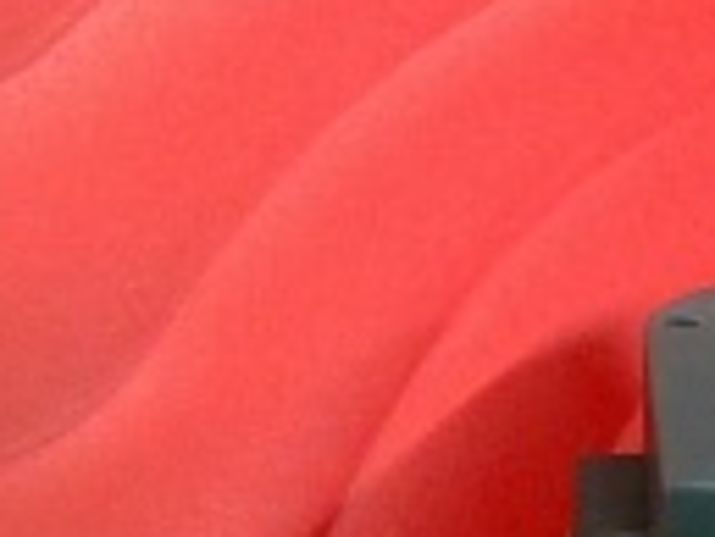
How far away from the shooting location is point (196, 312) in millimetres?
103

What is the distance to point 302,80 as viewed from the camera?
110mm

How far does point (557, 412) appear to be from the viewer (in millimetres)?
99

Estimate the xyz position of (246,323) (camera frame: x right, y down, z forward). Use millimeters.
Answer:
(-9, 5, 103)

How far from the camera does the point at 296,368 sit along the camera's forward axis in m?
0.10

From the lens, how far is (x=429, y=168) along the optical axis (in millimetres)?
112

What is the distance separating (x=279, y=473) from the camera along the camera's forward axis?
0.10m

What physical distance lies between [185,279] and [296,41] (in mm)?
23

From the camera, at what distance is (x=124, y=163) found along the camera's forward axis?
0.10 meters

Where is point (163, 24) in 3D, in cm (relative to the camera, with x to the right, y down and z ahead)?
(-1.5, -2.0, 10.7)

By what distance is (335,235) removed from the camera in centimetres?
10.7

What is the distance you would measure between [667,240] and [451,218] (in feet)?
0.07

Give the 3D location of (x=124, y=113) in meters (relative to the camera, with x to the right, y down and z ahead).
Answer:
(-0.018, -0.012, 0.104)

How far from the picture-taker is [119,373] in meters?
0.10
